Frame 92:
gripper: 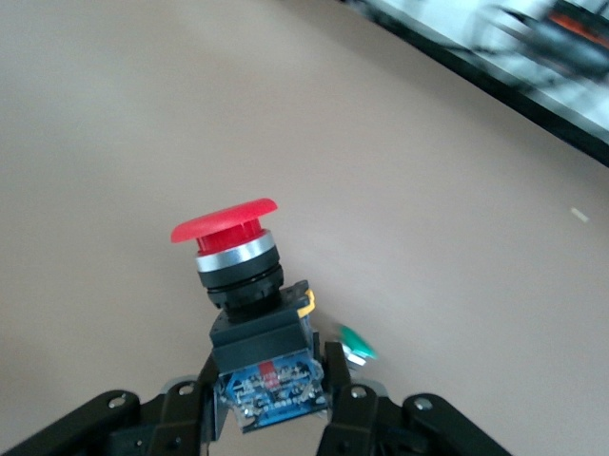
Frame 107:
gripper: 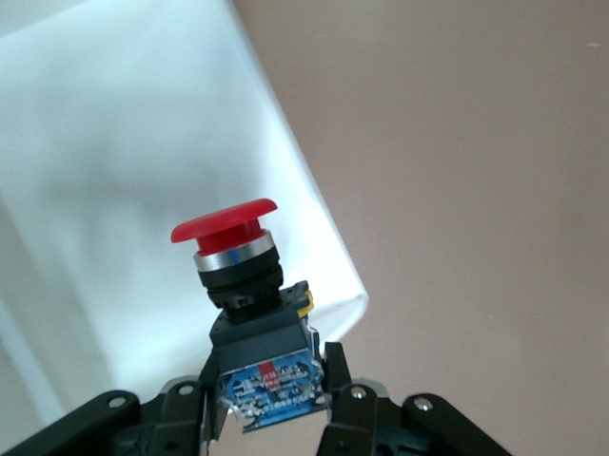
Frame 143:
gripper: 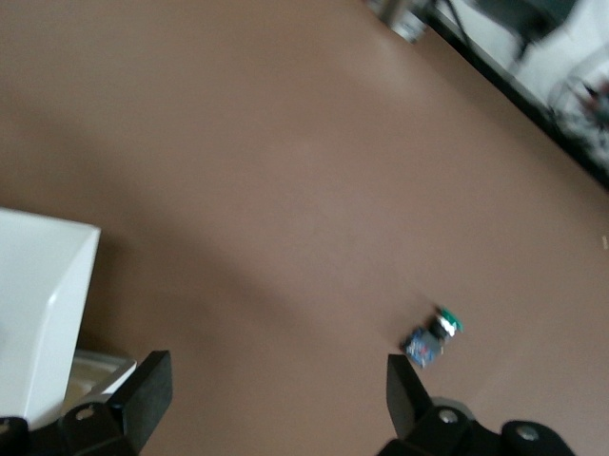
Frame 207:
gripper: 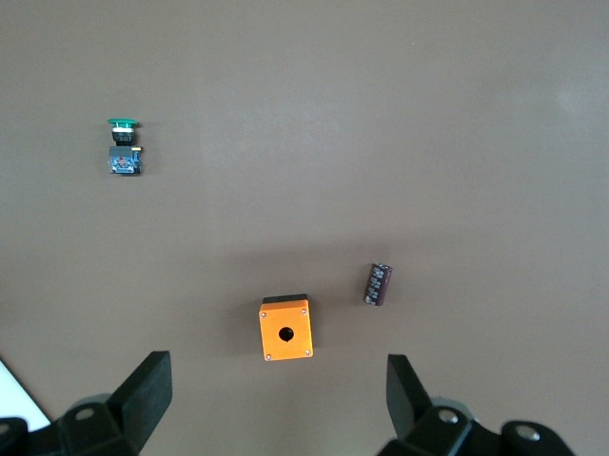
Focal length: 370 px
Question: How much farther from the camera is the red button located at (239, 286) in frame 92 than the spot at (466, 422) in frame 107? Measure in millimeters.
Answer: 21 millimetres.

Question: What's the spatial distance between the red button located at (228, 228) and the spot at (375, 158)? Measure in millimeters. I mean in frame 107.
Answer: Around 298 millimetres.

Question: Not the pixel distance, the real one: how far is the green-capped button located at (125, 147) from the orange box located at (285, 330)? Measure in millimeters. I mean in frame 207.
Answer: Around 354 millimetres.

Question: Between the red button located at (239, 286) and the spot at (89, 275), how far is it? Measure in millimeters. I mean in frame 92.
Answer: Around 336 millimetres.

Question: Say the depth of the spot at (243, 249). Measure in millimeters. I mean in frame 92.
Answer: Around 120 millimetres.

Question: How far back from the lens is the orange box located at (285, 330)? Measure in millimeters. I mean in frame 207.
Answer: Around 548 millimetres.

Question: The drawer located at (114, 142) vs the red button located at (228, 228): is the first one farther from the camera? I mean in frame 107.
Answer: Yes.

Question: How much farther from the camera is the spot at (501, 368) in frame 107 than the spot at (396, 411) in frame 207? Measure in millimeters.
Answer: 297 millimetres.

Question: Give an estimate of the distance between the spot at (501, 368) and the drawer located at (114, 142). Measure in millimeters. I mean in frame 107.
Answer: Around 475 millimetres.

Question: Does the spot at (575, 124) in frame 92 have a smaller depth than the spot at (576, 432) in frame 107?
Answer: Yes.

